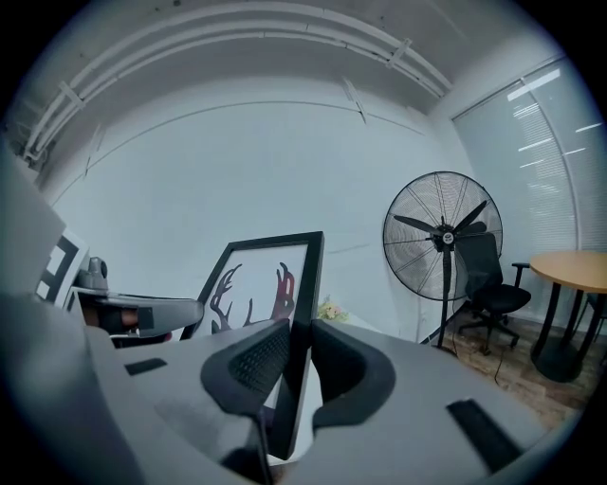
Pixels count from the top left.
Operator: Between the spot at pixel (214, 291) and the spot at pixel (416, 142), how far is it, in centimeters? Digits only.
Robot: 183.6
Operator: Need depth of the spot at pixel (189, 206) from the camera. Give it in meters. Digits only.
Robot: 0.605
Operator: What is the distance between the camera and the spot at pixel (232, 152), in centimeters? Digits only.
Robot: 66.1
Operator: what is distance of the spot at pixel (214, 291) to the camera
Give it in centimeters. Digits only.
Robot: 14.8
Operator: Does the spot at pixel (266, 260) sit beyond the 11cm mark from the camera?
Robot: yes
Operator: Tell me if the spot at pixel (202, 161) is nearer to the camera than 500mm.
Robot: no
